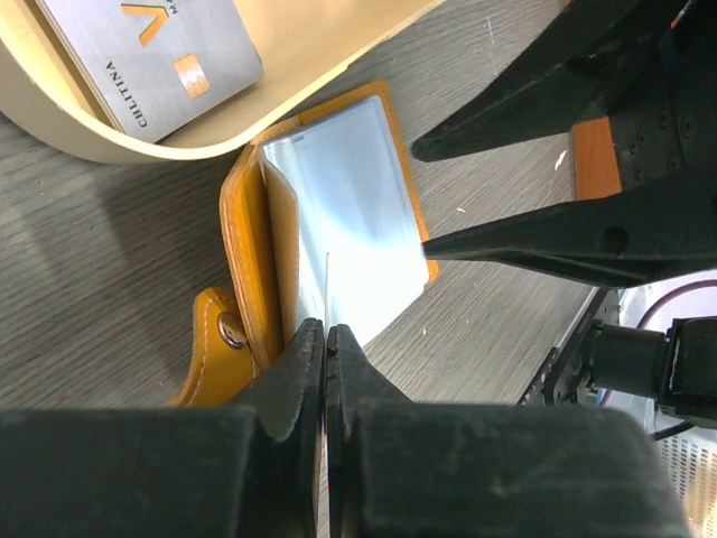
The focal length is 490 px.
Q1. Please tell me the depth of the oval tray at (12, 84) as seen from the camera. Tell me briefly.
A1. The camera is separated from the oval tray at (12, 84) by 0.091 m.

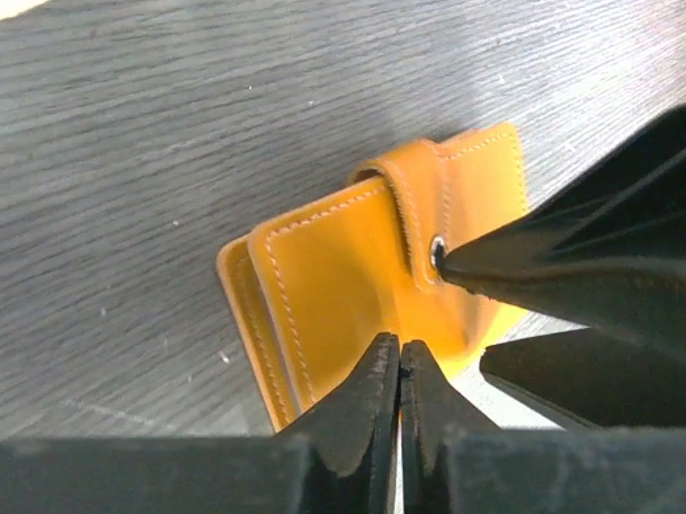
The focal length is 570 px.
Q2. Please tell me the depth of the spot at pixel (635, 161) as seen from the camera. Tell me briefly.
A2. The camera is separated from the spot at pixel (635, 161) by 0.132 m.

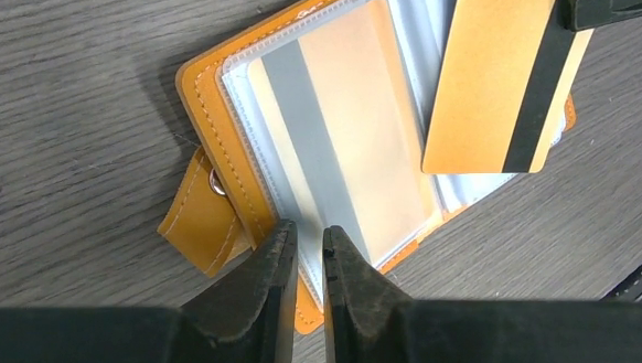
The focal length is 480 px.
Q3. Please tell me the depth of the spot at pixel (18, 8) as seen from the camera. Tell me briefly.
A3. The camera is separated from the spot at pixel (18, 8) by 0.105 m.

